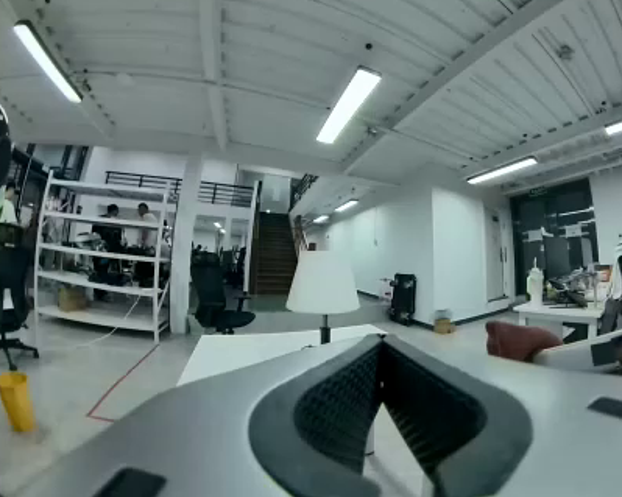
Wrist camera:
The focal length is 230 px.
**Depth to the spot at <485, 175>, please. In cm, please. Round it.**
The spot at <485, 175> sits about 271 centimeters away.

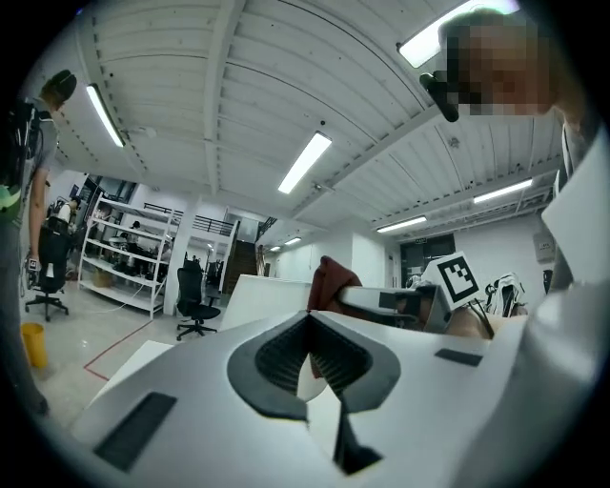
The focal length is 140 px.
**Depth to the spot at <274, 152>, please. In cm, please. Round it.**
The spot at <274, 152> sits about 195 centimeters away.

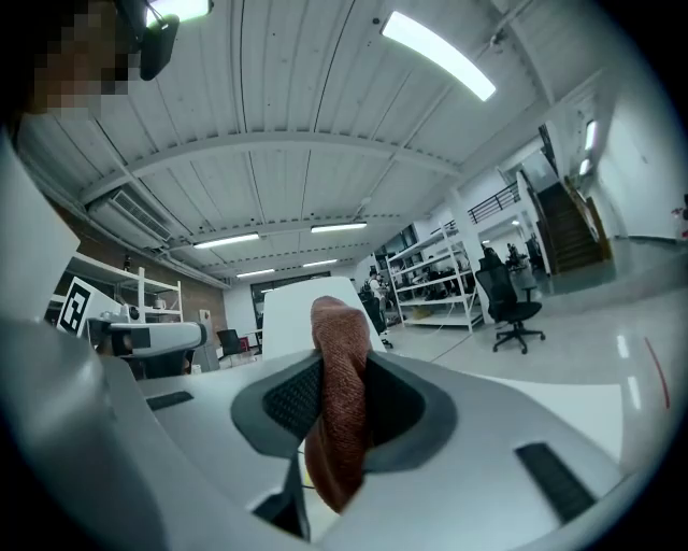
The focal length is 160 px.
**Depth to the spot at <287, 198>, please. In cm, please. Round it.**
The spot at <287, 198> sits about 251 centimeters away.

